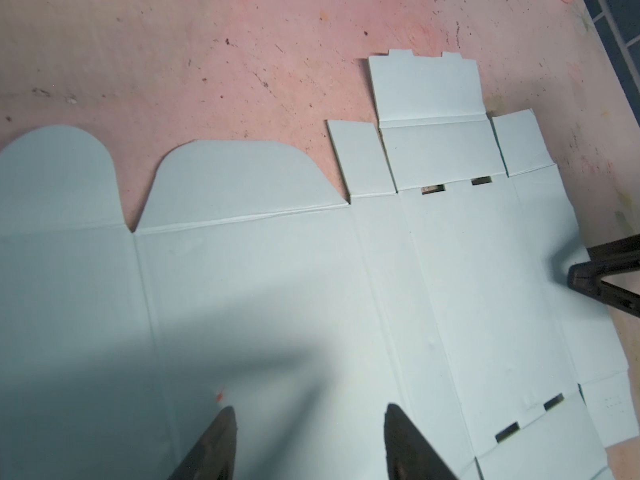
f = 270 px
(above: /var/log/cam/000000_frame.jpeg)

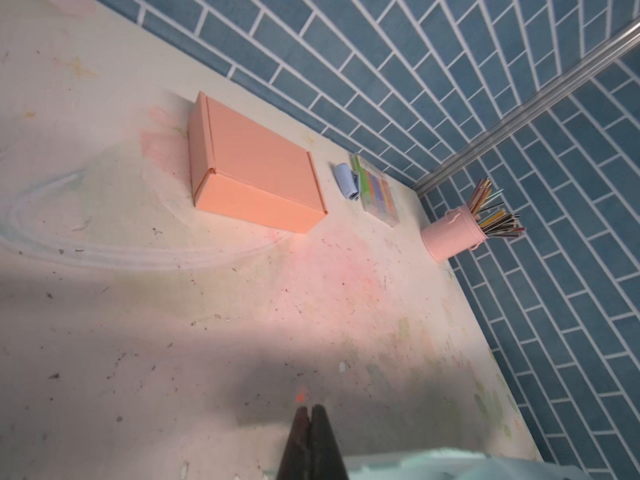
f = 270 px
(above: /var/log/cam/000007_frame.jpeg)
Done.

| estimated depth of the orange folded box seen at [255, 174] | 28.0cm |
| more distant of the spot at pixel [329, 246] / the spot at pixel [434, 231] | The spot at pixel [434, 231] |
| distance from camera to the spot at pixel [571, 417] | 59.1cm |
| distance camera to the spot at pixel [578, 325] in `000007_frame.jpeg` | 61.0cm |
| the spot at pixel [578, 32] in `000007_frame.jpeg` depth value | 60.4cm |
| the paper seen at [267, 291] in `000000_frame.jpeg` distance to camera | 12.0cm |
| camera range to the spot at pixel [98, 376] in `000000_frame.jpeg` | 8.6cm |
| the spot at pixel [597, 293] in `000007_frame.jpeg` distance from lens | 60.0cm |
